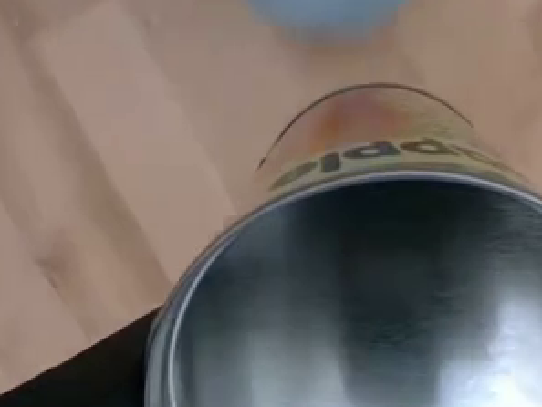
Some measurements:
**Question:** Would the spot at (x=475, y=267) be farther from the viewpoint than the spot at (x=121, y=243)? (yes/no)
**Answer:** no

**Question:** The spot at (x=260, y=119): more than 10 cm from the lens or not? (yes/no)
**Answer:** yes

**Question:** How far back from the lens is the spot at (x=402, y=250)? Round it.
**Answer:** 8 cm

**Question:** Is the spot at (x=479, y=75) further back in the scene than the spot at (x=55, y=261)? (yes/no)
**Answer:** no

